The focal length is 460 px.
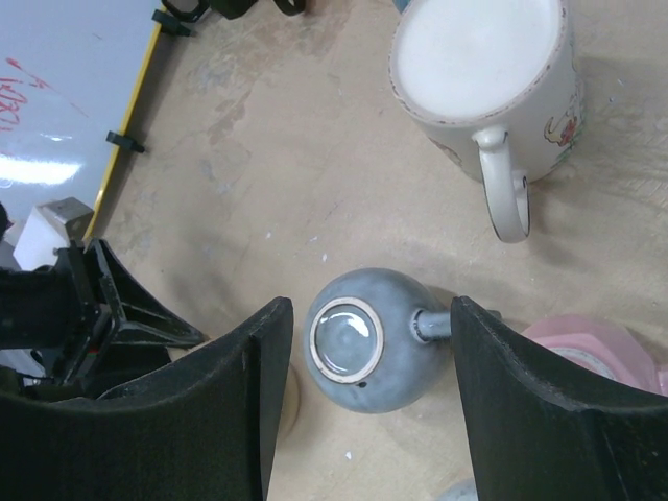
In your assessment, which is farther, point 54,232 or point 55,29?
point 55,29

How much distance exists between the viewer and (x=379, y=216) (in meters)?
0.38

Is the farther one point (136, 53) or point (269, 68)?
point (136, 53)

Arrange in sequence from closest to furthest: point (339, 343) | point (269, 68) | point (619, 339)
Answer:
point (619, 339) < point (339, 343) < point (269, 68)

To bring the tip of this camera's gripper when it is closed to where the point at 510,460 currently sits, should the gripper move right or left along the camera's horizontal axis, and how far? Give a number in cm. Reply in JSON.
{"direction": "right", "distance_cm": 2.0}

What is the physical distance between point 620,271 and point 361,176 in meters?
0.21

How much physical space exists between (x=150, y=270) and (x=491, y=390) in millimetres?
504

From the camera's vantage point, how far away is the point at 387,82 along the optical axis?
1.304 ft

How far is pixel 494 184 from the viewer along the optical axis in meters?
0.24

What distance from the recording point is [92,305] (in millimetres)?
347

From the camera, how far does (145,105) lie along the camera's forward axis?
0.60 meters

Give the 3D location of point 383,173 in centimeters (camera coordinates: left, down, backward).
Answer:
(-4.3, -6.5, -38.5)

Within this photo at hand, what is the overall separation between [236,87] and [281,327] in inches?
17.24

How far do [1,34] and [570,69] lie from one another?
58.5cm

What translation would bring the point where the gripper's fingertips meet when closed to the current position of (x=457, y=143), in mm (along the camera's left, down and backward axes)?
(-59, -79, -108)

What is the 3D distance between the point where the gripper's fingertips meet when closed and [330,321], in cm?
14.1

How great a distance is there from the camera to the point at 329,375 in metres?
0.28

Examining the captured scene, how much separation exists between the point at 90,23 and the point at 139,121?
0.375ft

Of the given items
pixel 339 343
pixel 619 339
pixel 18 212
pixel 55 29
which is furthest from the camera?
pixel 18 212

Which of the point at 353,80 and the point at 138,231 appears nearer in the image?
the point at 353,80

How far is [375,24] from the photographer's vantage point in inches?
16.41

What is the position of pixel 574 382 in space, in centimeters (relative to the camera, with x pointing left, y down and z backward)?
(-4.1, 2.3, -7.4)

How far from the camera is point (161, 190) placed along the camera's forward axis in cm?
55.1

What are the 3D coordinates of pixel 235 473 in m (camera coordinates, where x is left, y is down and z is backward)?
(0.019, 0.044, -0.090)

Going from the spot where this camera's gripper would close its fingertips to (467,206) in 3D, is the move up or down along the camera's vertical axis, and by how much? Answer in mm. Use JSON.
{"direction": "up", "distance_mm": 51}

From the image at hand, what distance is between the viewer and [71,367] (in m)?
0.35

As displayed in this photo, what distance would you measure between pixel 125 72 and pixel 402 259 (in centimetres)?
41.4
